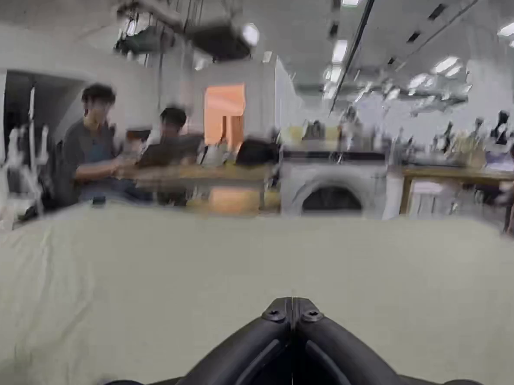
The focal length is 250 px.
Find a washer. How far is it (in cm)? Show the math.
Position in the image: (341, 182)
Edge pixels: (280, 181), (386, 185)
Apparent size = √((386 − 280)² + (185 − 181)²) = 106 px
Real size ≈ 58.4 cm
Distance = focal length × real size / apparent size = 250 × 58.4 / 106 = 137.7 cm
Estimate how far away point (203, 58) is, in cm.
576.5
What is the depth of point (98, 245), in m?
0.622
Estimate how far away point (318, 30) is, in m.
7.106
